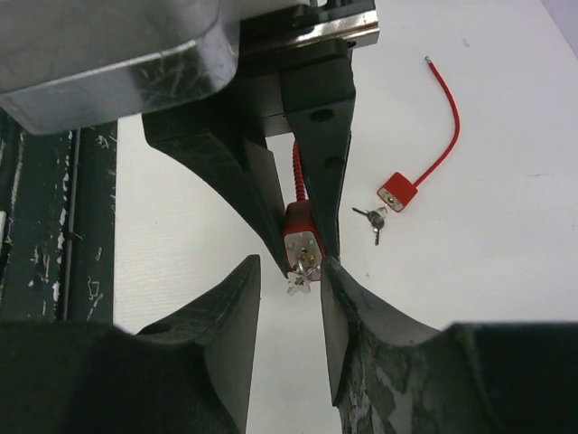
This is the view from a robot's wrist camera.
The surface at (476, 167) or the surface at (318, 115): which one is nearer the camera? The surface at (318, 115).
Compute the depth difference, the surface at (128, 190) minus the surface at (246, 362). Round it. Approximately 0.25 m.
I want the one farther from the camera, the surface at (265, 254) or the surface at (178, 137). The surface at (265, 254).
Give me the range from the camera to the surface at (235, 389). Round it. Approximately 0.08 m.
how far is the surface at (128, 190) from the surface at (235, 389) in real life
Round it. Approximately 0.31 m.
